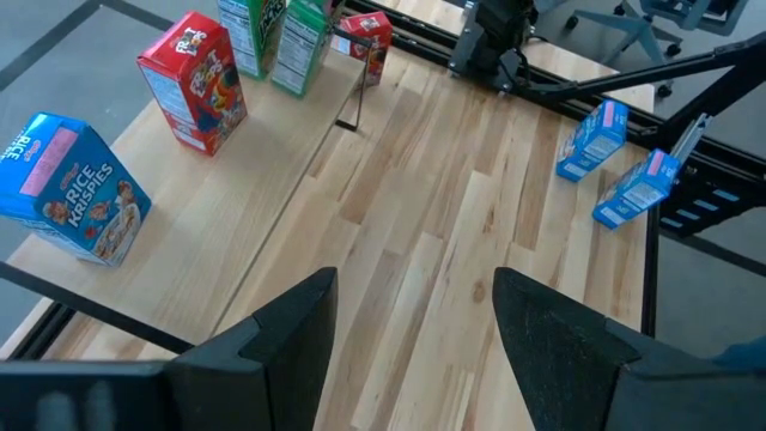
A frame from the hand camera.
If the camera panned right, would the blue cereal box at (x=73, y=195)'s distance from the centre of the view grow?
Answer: yes
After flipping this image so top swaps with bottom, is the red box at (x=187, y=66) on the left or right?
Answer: left
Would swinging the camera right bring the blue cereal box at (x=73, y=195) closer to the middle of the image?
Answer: no
